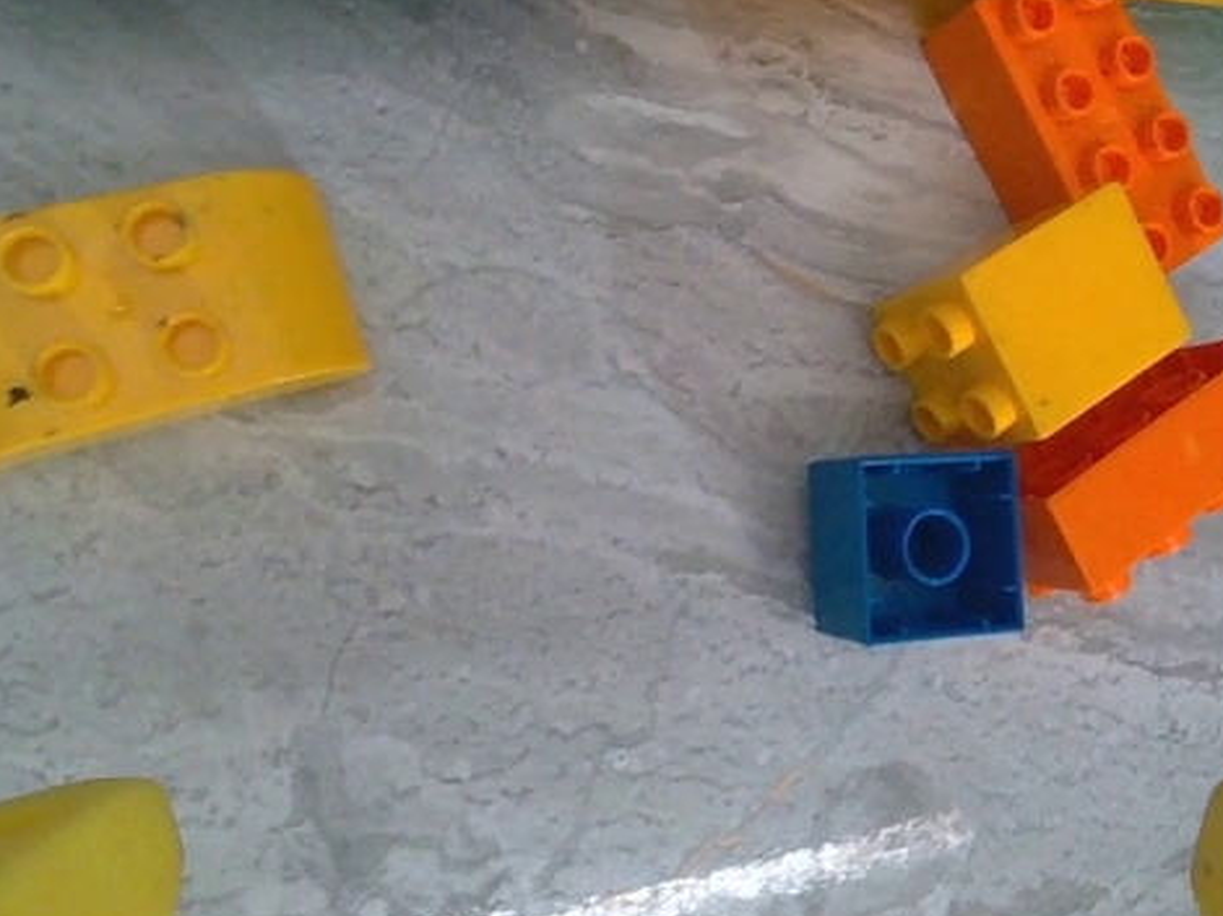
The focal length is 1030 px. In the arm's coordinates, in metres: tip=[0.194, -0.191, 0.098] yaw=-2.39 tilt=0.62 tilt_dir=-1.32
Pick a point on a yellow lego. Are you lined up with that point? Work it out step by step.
Yellow lego: at (1047, 321)
Where the gripper would land if lowered straight down: (522, 700)
Gap right in the picture ~ 0.083 m
Gap up in the picture ~ 0.065 m
Picture right, in the arm's axes = (cos(yaw), sin(yaw)) = (cos(-2.39), sin(-2.39)) = (-0.731, -0.683)
Picture up, in the arm's axes = (-sin(yaw), cos(yaw)) = (0.683, -0.731)
Move = gap right * picture right + gap up * picture up = 0.083 * (-0.731, -0.683) + 0.065 * (0.683, -0.731) = (-0.016, -0.104) m
Goal = tip + move = (0.194, -0.191) + (-0.016, -0.104) = (0.178, -0.295) m
Length of the move = sqrt((-0.016)**2 + (-0.104)**2) = 0.105 m
Lined up (within 0.02 m)? 0.105 >= 0.02, so no
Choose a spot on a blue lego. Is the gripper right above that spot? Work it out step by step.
Blue lego: at (919, 550)
Where the gripper would land if lowered straight down: (522, 700)
Gap right in the picture ~ 0.067 m
Gap up in the picture ~ 0.026 m
Picture right, in the arm's axes = (cos(yaw), sin(yaw)) = (cos(-2.39), sin(-2.39)) = (-0.731, -0.683)
Picture up, in the arm's axes = (-sin(yaw), cos(yaw)) = (0.683, -0.731)
Move = gap right * picture right + gap up * picture up = 0.067 * (-0.731, -0.683) + 0.026 * (0.683, -0.731) = (-0.031, -0.065) m
Goal = tip + move = (0.194, -0.191) + (-0.031, -0.065) = (0.163, -0.256) m
Length of the move = sqrt((-0.031)**2 + (-0.065)**2) = 0.072 m
Lined up (within 0.02 m)? 0.072 >= 0.02, so no
